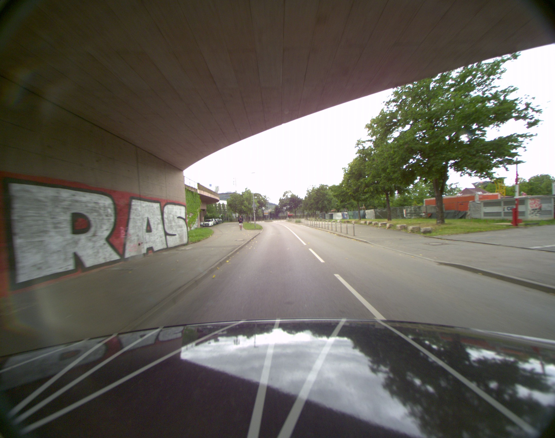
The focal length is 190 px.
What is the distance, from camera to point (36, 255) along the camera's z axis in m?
4.42

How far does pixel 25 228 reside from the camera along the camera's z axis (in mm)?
4256

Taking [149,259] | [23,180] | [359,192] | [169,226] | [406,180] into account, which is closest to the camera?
[23,180]

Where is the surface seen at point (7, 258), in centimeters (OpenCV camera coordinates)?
(-550, 76, 396)

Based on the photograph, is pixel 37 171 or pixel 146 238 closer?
pixel 37 171

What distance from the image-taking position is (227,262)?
7.49 metres

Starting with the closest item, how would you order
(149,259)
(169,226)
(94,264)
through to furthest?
(94,264) < (149,259) < (169,226)

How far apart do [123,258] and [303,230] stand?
18556 millimetres

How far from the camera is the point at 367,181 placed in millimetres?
16879

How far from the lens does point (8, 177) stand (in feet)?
13.3

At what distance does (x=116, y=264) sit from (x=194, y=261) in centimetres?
241

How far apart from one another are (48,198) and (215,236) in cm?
1422

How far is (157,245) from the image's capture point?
881 cm

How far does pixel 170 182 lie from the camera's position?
10255 millimetres

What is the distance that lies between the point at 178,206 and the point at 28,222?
262 inches

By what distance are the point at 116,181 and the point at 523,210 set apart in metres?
23.6

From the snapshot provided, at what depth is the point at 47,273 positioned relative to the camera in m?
4.61

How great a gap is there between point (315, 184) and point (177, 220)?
54.9 m

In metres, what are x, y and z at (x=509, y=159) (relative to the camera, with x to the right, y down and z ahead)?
(13.38, -3.59, 11.27)

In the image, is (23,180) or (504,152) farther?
(504,152)

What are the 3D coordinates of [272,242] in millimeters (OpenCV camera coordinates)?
(-396, 1466, 13603)

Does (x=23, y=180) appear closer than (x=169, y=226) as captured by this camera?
Yes

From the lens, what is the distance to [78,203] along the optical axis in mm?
5396
